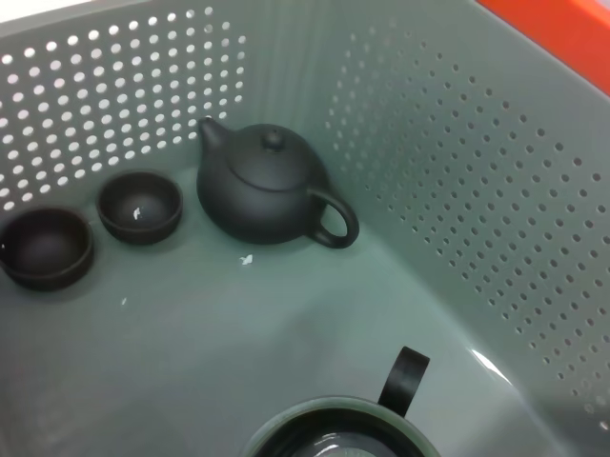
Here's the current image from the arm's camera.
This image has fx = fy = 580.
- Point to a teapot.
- column 268, row 186
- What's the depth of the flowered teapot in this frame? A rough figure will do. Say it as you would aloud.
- not in this picture
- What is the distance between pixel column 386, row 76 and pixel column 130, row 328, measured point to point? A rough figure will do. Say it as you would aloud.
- nineteen centimetres
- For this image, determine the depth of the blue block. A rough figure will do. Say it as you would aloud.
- can't see any blue block
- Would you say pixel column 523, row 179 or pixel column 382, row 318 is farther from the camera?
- pixel column 382, row 318
